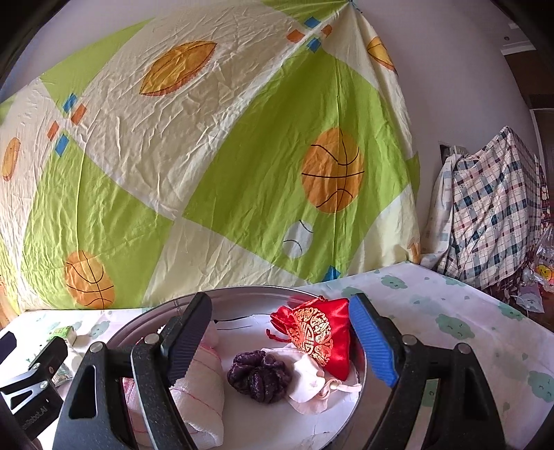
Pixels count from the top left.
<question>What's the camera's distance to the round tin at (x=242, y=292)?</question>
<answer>29.9 centimeters</answer>
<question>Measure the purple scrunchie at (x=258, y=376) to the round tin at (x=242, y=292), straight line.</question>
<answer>14.7 centimeters</answer>
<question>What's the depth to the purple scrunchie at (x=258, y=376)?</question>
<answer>16.3 centimeters</answer>
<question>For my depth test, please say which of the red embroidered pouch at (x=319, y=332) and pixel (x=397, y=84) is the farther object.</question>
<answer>pixel (x=397, y=84)</answer>
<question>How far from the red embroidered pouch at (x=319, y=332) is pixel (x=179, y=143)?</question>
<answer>34.4 centimeters</answer>
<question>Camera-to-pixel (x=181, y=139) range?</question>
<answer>30.3 centimeters</answer>
